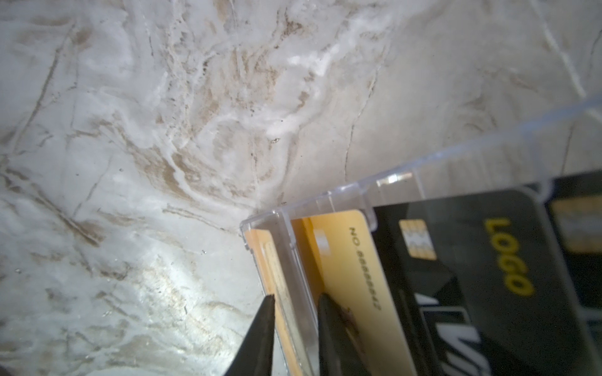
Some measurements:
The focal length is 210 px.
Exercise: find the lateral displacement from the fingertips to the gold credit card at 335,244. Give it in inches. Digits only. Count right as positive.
0.5

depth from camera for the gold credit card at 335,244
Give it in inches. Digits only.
3.0

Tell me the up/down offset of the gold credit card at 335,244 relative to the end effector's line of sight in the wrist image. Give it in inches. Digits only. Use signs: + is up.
1.4

